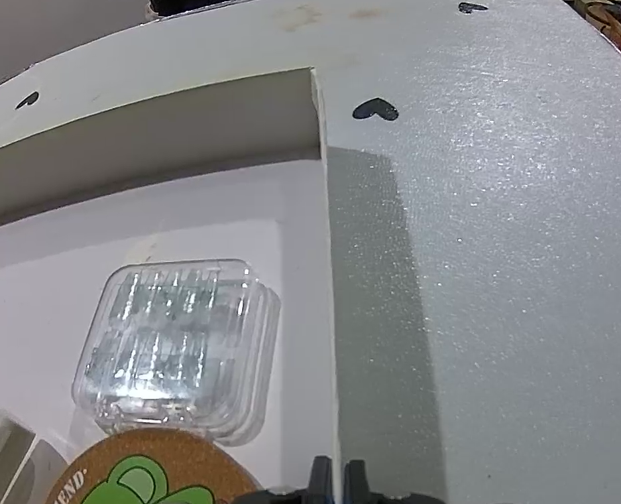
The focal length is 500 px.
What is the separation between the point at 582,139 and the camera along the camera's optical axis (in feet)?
0.83

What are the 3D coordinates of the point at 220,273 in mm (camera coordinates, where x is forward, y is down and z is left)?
(213, 8, 38)

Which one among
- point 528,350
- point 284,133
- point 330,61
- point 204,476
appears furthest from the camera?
point 330,61

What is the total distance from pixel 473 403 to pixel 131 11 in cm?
113.1

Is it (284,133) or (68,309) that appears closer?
(68,309)

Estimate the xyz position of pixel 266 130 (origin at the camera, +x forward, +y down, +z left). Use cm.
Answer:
(26.4, -6.6, 2.4)

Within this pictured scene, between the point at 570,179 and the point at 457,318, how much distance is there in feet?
0.36

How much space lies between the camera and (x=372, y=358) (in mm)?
185

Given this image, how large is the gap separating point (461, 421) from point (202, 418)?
0.09 metres

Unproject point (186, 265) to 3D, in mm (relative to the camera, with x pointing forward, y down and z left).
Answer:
(217, 5, 55)

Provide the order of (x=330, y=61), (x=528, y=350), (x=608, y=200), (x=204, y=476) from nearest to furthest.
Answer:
1. (x=204, y=476)
2. (x=528, y=350)
3. (x=608, y=200)
4. (x=330, y=61)

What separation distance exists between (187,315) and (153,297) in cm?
1.9

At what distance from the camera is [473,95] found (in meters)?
0.29

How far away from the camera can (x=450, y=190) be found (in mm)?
238

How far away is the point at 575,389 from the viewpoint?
0.16 m

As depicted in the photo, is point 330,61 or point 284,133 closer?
point 284,133

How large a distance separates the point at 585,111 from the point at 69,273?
1.029ft

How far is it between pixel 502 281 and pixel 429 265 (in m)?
0.03

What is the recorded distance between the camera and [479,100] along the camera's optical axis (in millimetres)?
287

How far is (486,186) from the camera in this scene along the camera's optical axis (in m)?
0.24

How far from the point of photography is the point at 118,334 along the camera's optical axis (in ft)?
0.65

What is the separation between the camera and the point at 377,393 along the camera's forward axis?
17.5cm

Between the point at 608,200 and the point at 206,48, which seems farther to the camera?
the point at 206,48
